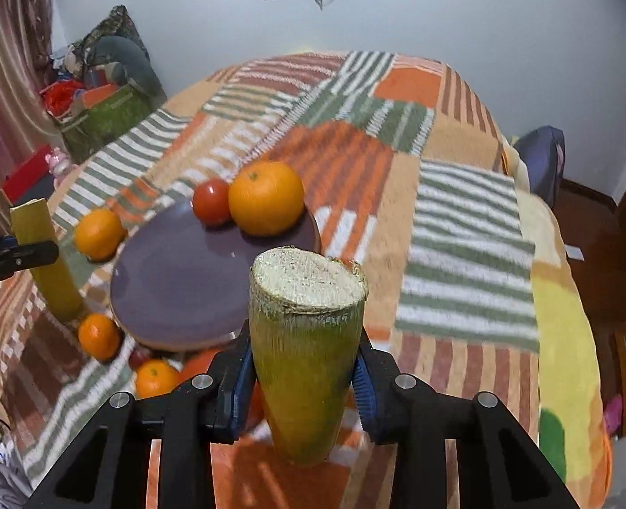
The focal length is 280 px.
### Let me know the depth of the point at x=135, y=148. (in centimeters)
Looks like 38.8 centimeters.

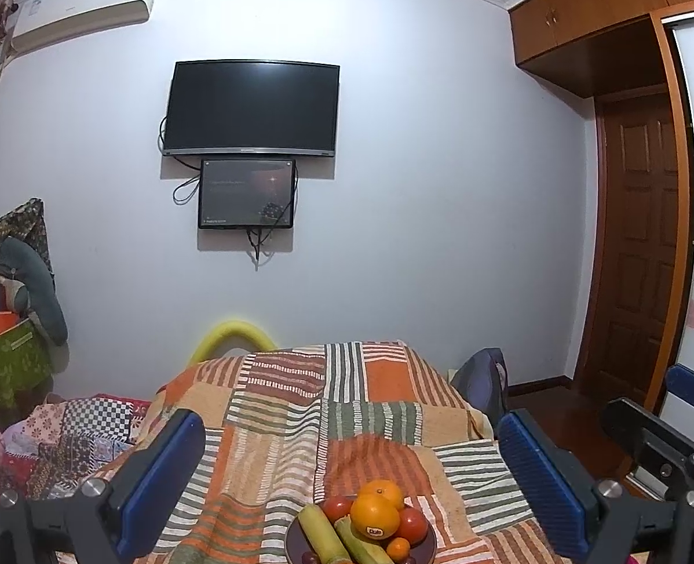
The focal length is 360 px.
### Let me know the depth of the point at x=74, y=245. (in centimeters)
Looks like 124.7 centimeters.

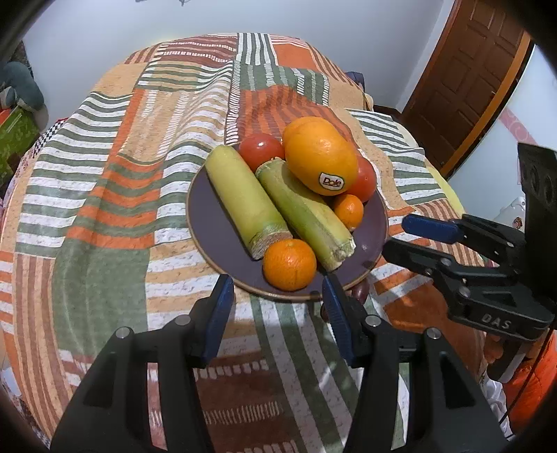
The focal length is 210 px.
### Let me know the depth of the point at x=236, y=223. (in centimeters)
Looks like 16.1 centimeters.

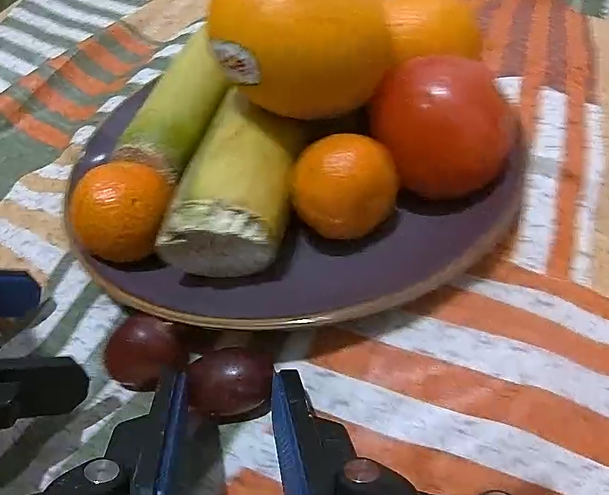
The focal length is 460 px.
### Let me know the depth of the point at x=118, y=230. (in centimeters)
Looks like 13.7 centimeters.

